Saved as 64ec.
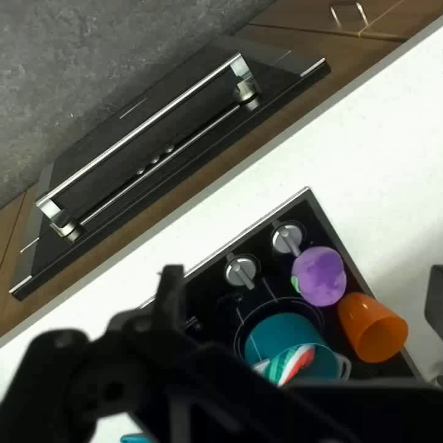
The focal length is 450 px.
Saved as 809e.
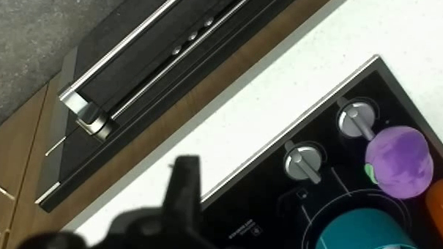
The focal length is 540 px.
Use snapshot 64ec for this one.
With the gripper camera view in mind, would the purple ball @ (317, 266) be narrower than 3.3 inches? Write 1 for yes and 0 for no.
1
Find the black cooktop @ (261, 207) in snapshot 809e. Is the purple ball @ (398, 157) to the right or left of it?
right
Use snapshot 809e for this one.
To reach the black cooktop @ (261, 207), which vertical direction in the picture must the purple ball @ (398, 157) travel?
down
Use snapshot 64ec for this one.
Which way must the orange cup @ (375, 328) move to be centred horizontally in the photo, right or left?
left
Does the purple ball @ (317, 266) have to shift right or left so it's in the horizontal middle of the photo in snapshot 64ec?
left
